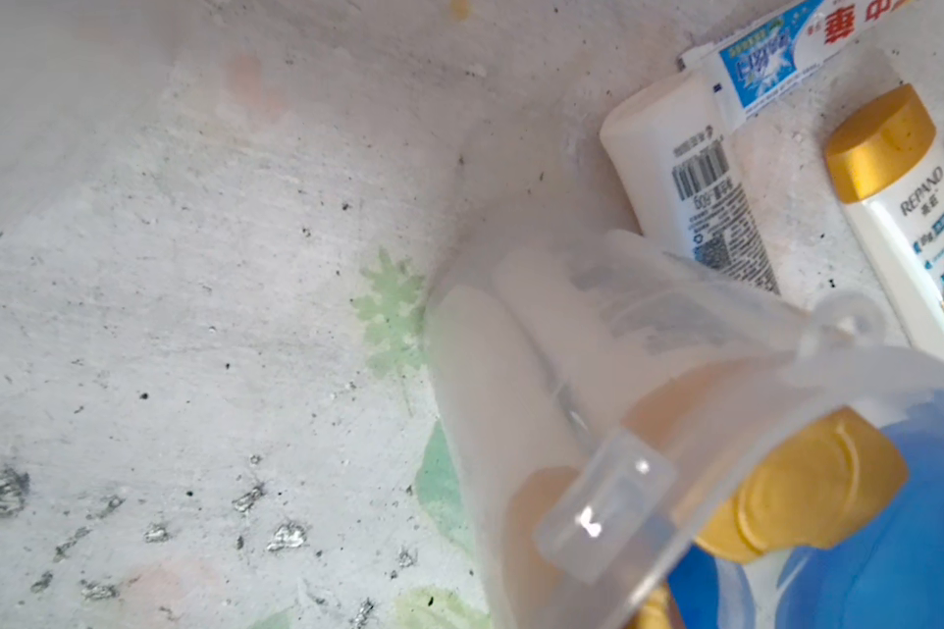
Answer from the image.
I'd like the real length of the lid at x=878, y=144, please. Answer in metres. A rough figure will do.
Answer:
0.04 metres.
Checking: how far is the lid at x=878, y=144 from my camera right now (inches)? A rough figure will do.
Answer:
9 inches.
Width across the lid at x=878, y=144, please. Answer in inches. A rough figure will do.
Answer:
1 inch.
